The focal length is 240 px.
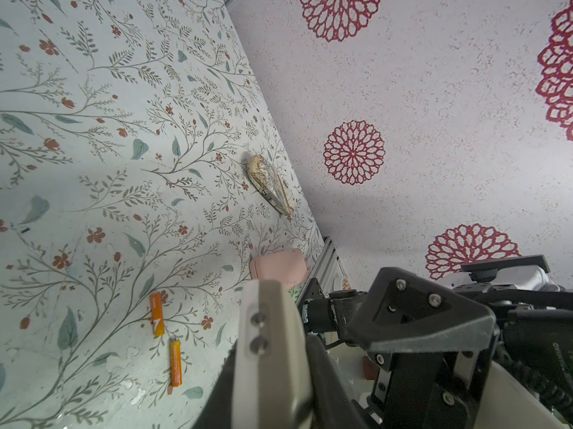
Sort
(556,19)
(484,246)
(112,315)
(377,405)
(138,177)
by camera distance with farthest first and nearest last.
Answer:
(484,246), (556,19), (138,177), (112,315), (377,405)

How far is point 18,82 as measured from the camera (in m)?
0.222

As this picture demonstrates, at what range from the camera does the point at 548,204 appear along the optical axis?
574mm

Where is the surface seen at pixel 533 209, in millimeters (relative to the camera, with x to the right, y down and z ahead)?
(584, -11, 588)

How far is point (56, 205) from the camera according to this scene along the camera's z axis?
222 mm

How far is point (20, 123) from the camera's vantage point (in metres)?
0.216

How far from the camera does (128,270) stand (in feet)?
0.856

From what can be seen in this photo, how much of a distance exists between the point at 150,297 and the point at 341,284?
0.592 m

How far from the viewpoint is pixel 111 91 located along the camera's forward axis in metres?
0.300

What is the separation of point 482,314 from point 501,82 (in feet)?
2.051

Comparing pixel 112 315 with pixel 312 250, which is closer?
pixel 112 315

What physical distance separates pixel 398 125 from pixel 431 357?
59.2cm

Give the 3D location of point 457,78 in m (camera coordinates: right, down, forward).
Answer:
(0.390, -0.291, 0.560)

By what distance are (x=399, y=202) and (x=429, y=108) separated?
9.30 inches

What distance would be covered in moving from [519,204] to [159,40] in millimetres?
838

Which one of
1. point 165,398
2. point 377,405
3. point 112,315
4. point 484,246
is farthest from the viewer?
point 484,246

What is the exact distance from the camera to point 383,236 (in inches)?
29.35

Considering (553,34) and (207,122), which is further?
(553,34)

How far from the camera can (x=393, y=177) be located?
2.231 feet

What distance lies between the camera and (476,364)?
15.8 centimetres

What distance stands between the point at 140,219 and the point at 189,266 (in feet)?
0.283

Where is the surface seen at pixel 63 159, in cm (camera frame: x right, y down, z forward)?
(-22.7, -5.3, 23.7)
